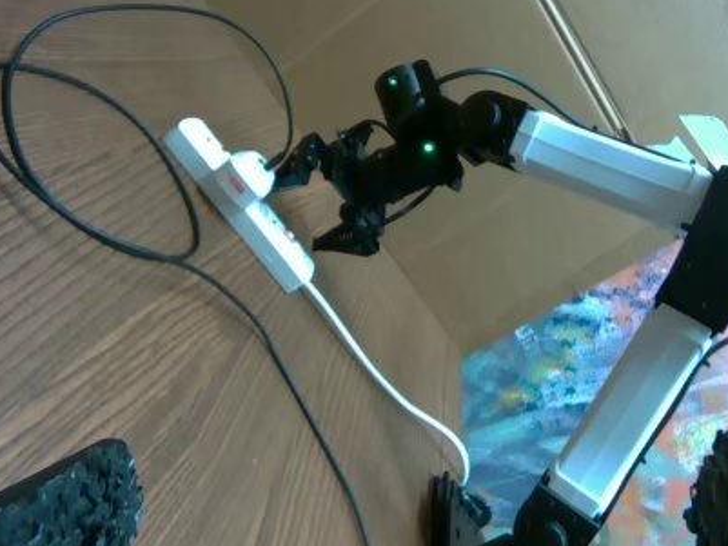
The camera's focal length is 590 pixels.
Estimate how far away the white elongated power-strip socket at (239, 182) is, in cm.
60.2
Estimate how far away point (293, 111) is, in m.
0.974
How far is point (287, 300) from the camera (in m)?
0.630
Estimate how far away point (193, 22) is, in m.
0.822
